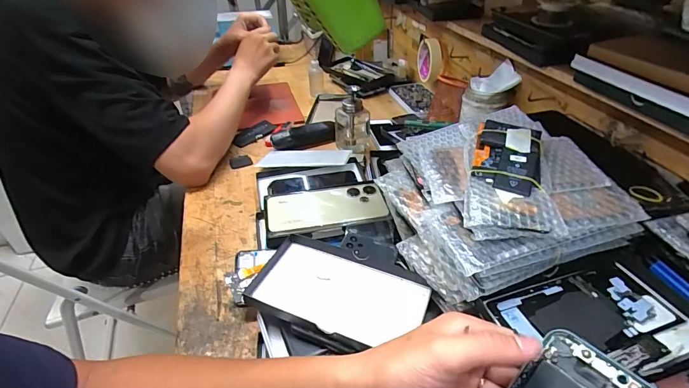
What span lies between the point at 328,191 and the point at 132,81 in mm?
341

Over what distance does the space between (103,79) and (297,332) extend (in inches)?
18.13

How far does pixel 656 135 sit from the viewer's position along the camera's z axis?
1.413ft

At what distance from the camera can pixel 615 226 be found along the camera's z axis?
0.35 meters

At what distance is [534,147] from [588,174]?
2.48 inches

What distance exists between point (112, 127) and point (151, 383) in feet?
1.36

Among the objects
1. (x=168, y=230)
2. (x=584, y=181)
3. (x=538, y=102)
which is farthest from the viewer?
(x=168, y=230)

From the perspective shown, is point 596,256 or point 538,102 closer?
point 596,256

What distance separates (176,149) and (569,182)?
0.53 meters

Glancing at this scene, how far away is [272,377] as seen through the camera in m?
0.28

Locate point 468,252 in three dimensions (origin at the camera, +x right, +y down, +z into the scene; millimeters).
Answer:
(111, 52, 335)

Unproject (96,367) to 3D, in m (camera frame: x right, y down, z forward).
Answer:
(-0.210, 0.147, 0.317)

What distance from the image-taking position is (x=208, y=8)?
101.0 cm

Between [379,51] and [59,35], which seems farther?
[379,51]

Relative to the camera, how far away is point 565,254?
355mm

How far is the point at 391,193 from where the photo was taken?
0.43 metres

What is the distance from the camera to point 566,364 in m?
0.24

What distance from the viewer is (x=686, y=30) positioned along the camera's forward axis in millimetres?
414

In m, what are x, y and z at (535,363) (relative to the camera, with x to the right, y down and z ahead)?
(0.129, 0.115, 0.252)

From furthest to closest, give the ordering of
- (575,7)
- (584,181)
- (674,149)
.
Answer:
(575,7) > (674,149) > (584,181)

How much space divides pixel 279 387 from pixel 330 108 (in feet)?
2.42

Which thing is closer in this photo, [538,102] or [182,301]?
[182,301]

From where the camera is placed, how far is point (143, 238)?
2.387 ft
